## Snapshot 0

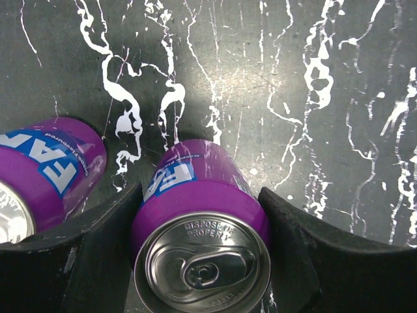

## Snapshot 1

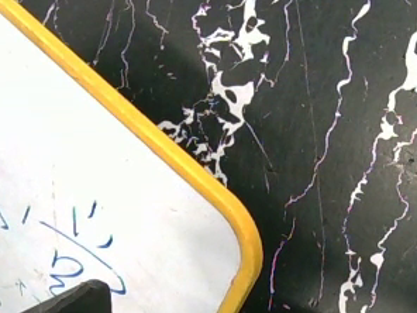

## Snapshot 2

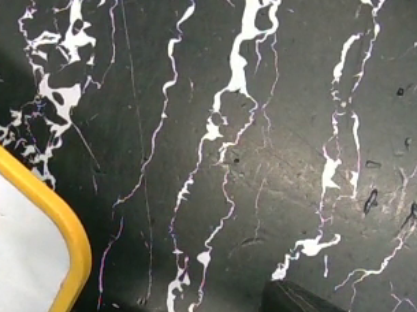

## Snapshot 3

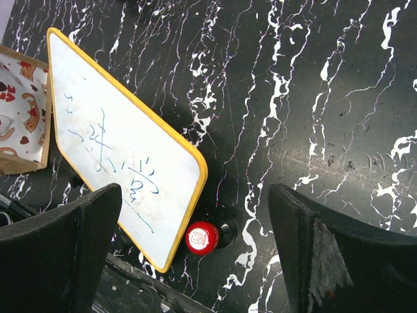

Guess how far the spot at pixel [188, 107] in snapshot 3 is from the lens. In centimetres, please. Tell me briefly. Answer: Looks like 39.3 centimeters.
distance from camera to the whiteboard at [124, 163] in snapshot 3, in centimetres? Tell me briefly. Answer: Maybe 30.9 centimeters.
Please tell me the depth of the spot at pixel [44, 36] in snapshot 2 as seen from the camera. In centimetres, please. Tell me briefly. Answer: 32.2 centimeters or so.
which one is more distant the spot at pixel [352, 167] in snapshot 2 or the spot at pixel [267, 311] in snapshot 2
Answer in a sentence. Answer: The more distant is the spot at pixel [352, 167] in snapshot 2.
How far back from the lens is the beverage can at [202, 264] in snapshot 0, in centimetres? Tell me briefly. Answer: Roughly 9.7 centimeters from the viewpoint.
